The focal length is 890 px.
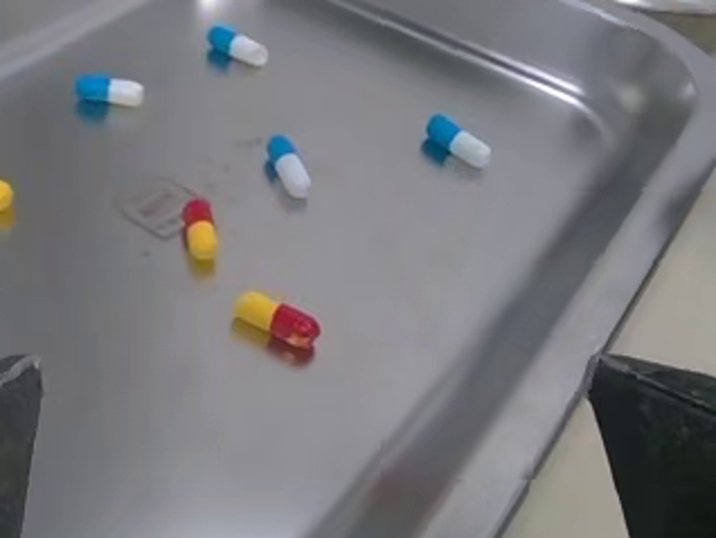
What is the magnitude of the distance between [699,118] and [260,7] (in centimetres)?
14.5

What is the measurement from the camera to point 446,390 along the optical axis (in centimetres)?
19.3

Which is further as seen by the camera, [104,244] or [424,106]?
[424,106]

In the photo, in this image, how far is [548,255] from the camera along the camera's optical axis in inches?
9.05

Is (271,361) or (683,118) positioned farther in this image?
(683,118)

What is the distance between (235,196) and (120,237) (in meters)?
0.034

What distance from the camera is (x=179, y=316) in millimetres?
201

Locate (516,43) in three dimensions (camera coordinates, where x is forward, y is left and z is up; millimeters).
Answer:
(303, -51, 74)

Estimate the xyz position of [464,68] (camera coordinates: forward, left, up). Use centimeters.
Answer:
(30.1, -3.4, 6.6)

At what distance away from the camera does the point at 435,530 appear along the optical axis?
14.9cm

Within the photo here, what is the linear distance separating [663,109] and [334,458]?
0.510ft

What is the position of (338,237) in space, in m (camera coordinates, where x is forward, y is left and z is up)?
(0.230, 0.005, 0.008)

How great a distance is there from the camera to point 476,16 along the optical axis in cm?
30.9

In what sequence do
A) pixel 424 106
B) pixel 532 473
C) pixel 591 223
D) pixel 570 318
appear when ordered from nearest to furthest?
pixel 532 473
pixel 570 318
pixel 591 223
pixel 424 106

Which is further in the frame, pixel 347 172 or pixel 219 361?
pixel 347 172

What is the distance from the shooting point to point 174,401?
0.183m

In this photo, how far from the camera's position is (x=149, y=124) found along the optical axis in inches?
9.89

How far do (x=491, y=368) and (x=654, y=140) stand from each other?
0.103m

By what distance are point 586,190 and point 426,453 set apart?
0.106 metres

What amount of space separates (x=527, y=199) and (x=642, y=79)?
6.1 centimetres

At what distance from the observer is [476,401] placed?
0.189m

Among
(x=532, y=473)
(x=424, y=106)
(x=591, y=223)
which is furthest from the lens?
(x=424, y=106)

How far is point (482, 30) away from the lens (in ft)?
1.009
